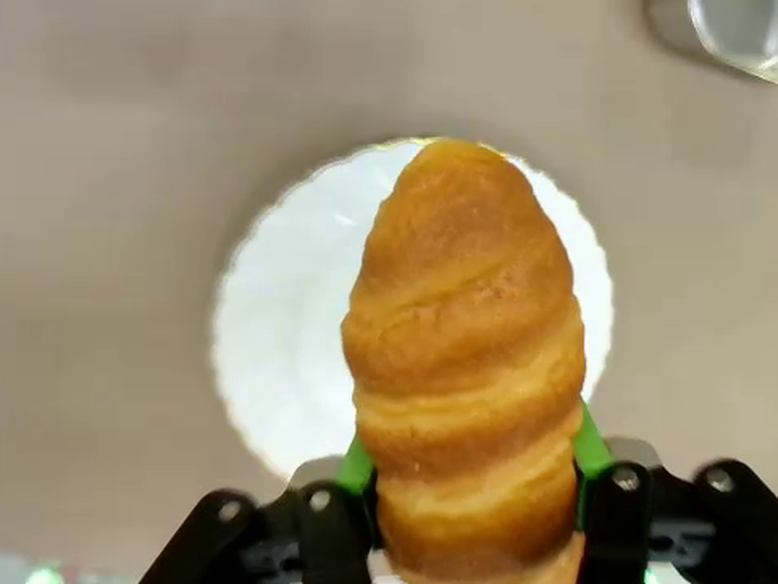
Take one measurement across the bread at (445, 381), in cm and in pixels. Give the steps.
True span ≈ 4.6 cm
Edges: (355, 381), (581, 381)
Span in pixels = 581 - 355 = 226 px
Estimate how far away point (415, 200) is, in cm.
10.9
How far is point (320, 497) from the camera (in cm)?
10.7
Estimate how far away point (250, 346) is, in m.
0.293
